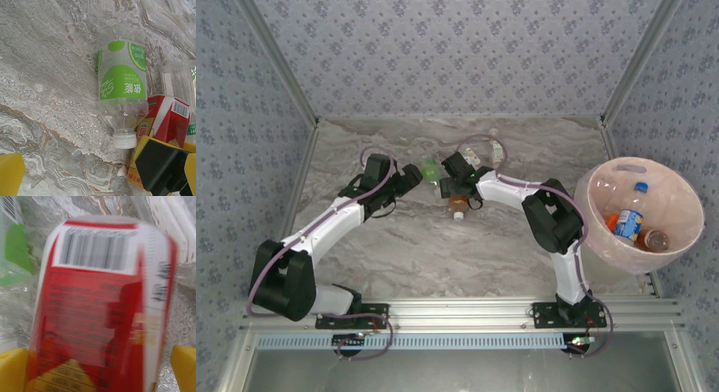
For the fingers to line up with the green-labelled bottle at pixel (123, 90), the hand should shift 2.3 cm to the right.
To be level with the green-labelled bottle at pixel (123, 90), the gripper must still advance 11.8 cm.
